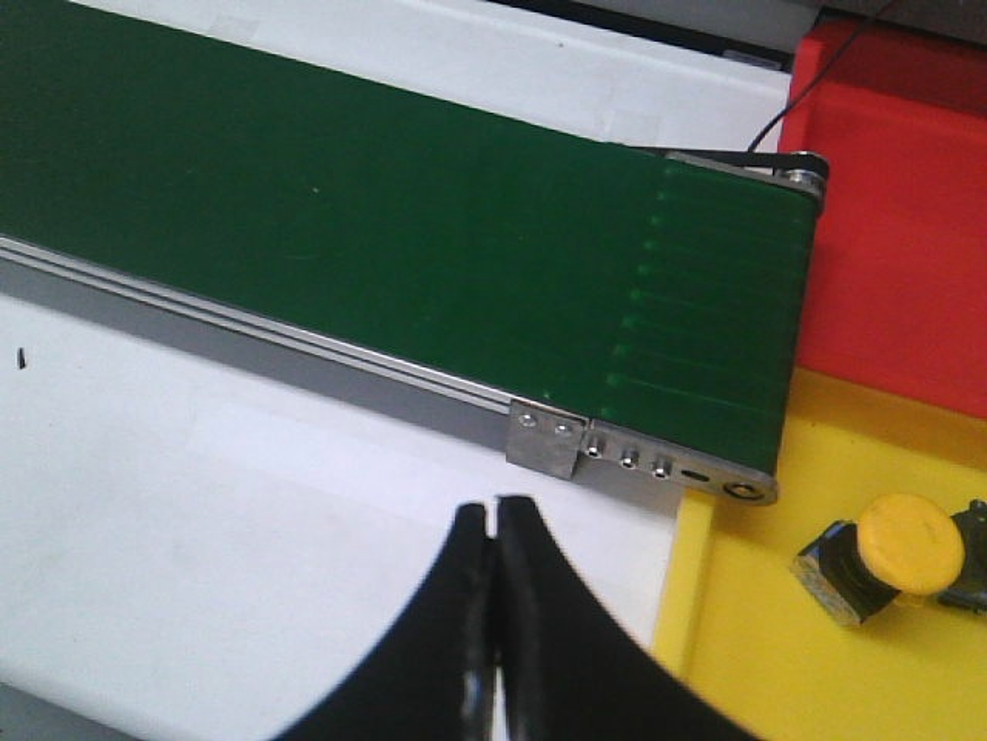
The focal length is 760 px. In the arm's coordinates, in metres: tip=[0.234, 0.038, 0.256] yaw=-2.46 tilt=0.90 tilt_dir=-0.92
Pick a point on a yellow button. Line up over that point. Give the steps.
Yellow button: pixel (910, 544)
Going straight down, the gripper lands at: (488, 724)
Offset right in the picture ≈ 0.158 m
Offset up in the picture ≈ 0.052 m
Picture right, in the arm's axes = (cos(yaw), sin(yaw)) = (cos(-2.46), sin(-2.46)) = (-0.777, -0.630)
Picture up, in the arm's axes = (-sin(yaw), cos(yaw)) = (0.630, -0.777)
Move = offset right × picture right + offset up × picture up = 0.158 × (-0.777, -0.630) + 0.052 × (0.630, -0.777) = (-0.090, -0.140) m
New position = tip + move = (0.234, 0.038) + (-0.090, -0.140) = (0.144, -0.102) m
Length of the move = √((-0.090)² + (-0.140)²) = 0.166 m
Already lined up (within 0.02 m)? 0.166 ≥ 0.02, so no
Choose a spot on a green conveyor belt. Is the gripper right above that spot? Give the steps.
Green conveyor belt: pixel (605, 281)
Going straight down, the gripper lands at: (488, 724)
Offset right in the picture ≈ 0.056 m
Offset up in the picture ≈ 0.175 m
Picture right, in the arm's axes = (cos(yaw), sin(yaw)) = (cos(-2.46), sin(-2.46)) = (-0.777, -0.630)
Picture up, in the arm's axes = (-sin(yaw), cos(yaw)) = (0.630, -0.777)
Move = offset right × picture right + offset up × picture up = 0.056 × (-0.777, -0.630) + 0.175 × (0.630, -0.777) = (0.067, -0.171) m
New position = tip + move = (0.234, 0.038) + (0.067, -0.171) = (0.301, -0.133) m
Length of the move = √(0.067² + (-0.171)²) = 0.184 m
Lined up (within 0.02 m)? 0.184 ≥ 0.02, so no
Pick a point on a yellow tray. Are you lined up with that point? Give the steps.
Yellow tray: pixel (742, 633)
Going straight down, the gripper lands at: (488, 724)
Offset right in the picture ≈ 0.114 m
Offset up in the picture ≈ 0.035 m
Picture right, in the arm's axes = (cos(yaw), sin(yaw)) = (cos(-2.46), sin(-2.46)) = (-0.777, -0.630)
Picture up, in the arm's axes = (-sin(yaw), cos(yaw)) = (0.630, -0.777)
Move = offset right × picture right + offset up × picture up = 0.114 × (-0.777, -0.630) + 0.035 × (0.630, -0.777) = (-0.067, -0.099) m
New position = tip + move = (0.234, 0.038) + (-0.067, -0.099) = (0.167, -0.061) m
Length of the move = √((-0.067)² + (-0.099)²) = 0.120 m
Lined up (within 0.02 m)? 0.120 ≥ 0.02, so no
